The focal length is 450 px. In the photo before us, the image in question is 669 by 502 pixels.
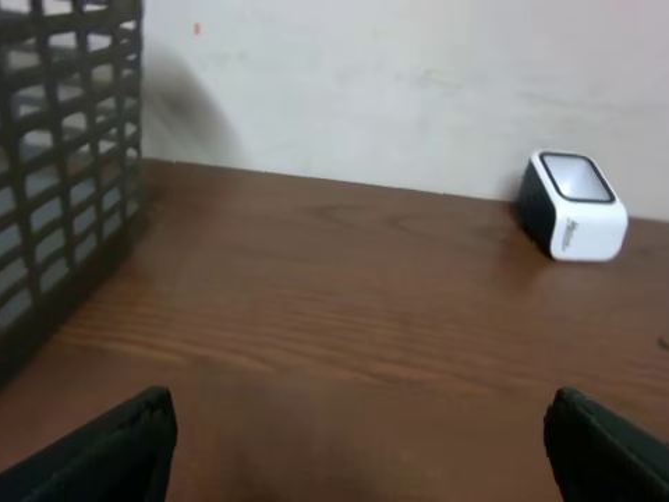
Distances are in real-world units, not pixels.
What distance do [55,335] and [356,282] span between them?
240 mm

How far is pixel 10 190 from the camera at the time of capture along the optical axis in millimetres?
258

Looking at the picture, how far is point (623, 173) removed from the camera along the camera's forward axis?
0.590 metres

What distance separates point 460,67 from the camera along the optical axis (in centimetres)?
52.6

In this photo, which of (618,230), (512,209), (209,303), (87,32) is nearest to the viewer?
(87,32)

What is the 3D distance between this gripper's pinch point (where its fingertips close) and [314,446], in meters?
0.197

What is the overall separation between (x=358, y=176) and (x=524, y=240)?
0.744 ft

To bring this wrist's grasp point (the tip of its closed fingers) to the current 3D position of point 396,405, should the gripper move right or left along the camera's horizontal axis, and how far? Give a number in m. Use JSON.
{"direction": "right", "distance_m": 0.038}

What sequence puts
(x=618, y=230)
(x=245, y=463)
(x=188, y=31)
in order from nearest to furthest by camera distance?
(x=245, y=463)
(x=618, y=230)
(x=188, y=31)

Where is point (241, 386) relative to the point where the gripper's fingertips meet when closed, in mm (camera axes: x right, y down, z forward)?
(-66, 57, 212)

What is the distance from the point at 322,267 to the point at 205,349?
0.474ft

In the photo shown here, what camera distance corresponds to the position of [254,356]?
0.332m

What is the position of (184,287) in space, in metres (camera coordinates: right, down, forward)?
(-0.127, 0.031, 0.391)

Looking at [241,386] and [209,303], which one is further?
[209,303]

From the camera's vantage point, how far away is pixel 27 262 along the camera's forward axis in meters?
0.287

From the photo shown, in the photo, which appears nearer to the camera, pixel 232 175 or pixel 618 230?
pixel 618 230

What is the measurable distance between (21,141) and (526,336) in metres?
0.382

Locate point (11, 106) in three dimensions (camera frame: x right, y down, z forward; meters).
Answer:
(-0.171, -0.076, 0.247)

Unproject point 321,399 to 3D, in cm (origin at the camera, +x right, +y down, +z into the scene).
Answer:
(-0.9, 9.9, 30.3)

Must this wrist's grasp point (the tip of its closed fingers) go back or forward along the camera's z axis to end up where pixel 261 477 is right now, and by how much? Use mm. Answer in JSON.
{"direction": "forward", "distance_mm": 159}

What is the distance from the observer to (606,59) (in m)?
0.514

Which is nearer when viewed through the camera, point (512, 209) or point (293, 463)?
point (293, 463)

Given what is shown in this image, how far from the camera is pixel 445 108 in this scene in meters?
0.553

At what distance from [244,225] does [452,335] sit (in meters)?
0.249

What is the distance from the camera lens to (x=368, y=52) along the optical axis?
52.1cm

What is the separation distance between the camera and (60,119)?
0.963ft

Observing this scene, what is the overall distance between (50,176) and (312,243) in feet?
0.796
